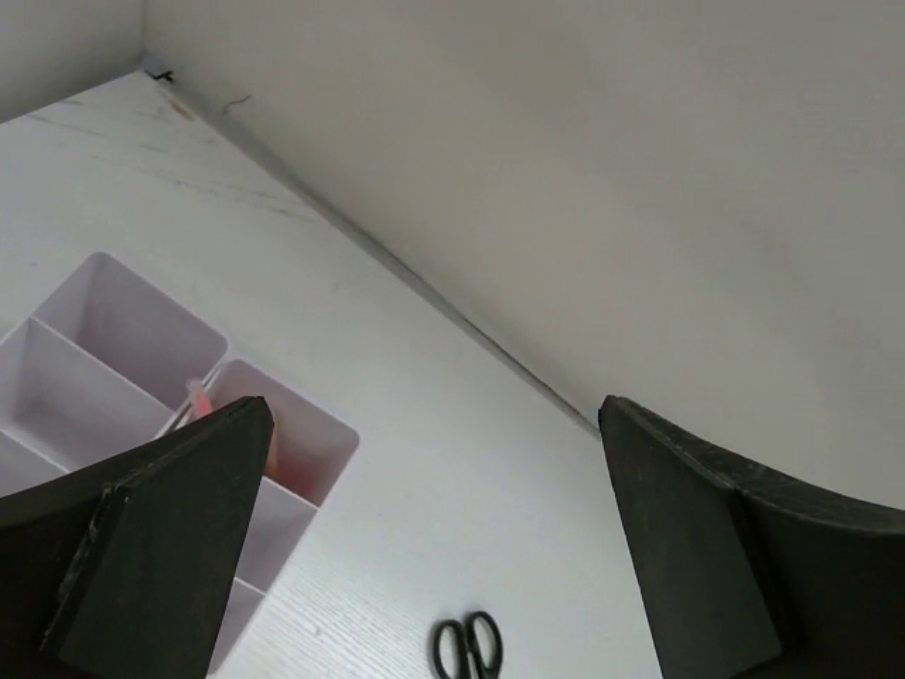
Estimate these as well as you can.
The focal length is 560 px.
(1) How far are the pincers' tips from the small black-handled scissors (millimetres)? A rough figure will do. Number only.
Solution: 374
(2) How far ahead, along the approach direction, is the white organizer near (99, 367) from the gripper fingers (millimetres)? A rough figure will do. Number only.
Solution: 105
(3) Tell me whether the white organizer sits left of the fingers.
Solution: Yes
